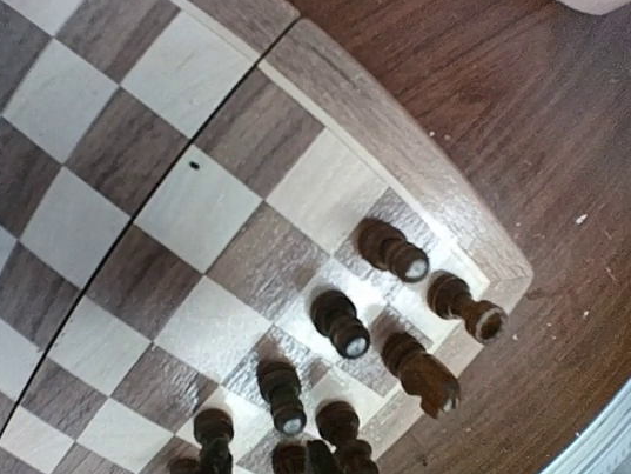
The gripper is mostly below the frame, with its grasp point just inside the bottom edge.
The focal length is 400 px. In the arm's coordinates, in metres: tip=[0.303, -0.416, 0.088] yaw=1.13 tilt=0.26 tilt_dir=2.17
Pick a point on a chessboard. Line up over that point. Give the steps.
Chessboard: at (135, 158)
Where the gripper would land: (255, 387)
Error right in the image ≈ -0.037 m
Error up in the image ≈ 0.076 m
Image right, in the arm's axes = (cos(yaw), sin(yaw)) = (cos(1.13), sin(1.13)) = (0.427, 0.904)
Image up, in the arm's axes = (-sin(yaw), cos(yaw)) = (-0.904, 0.427)
Move = error right · image right + error up · image up = -0.037 · (0.427, 0.904) + 0.076 · (-0.904, 0.427) = (-0.085, -0.001) m
Goal = tip + move = (0.303, -0.416) + (-0.085, -0.001) = (0.218, -0.417) m
Distance to move = √((-0.085)² + (-0.001)²) = 0.085 m
Lined up already (within 0.02 m)? 0.085 ≥ 0.02, so no
